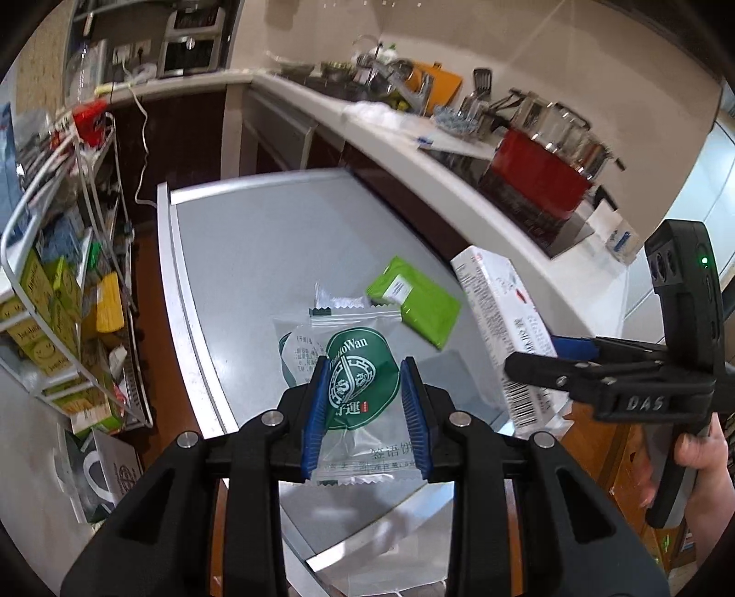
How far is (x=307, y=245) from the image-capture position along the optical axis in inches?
14.72

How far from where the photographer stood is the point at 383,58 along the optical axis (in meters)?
0.927

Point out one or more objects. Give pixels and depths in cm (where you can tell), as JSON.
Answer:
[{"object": "white kitchen counter", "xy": [414, 152], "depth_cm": 41.3}, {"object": "red pot", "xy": [542, 179], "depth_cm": 36.8}, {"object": "grey table", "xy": [257, 248], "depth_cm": 34.5}, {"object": "wire rack", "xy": [69, 294]}]

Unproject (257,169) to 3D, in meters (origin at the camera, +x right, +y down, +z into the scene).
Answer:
(-0.544, -0.663, 1.249)

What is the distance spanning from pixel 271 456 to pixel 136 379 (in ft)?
3.146

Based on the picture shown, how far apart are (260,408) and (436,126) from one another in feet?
2.617

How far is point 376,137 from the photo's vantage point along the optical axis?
1.404 feet

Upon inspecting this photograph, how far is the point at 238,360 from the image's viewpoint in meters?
0.246

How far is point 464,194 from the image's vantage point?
348 mm

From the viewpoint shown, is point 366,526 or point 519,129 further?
point 519,129

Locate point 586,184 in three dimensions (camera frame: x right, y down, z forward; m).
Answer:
(0.383, -0.199, 0.341)

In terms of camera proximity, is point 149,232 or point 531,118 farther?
point 149,232

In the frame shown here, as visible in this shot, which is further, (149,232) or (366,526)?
(149,232)

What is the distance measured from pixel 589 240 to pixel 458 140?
0.430 meters

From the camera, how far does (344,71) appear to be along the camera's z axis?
3.046ft

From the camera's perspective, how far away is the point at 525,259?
0.290 m

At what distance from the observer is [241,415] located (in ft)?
0.704

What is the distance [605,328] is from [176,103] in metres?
1.476
